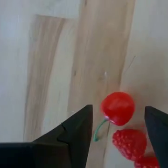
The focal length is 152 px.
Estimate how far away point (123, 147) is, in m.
0.119
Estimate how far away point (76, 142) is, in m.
0.068
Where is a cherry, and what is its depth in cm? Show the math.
Position in the image: (118, 107)
Endpoints: (102, 101), (116, 124)
Apparent size = √((116 − 102)² + (124 − 101)²) = 27 px
Physical size ≈ 2.1 cm
Distance = focal length × physical size ÷ apparent size = 152 × 2.1 ÷ 27 = 11.8 cm
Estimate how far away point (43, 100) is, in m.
0.141
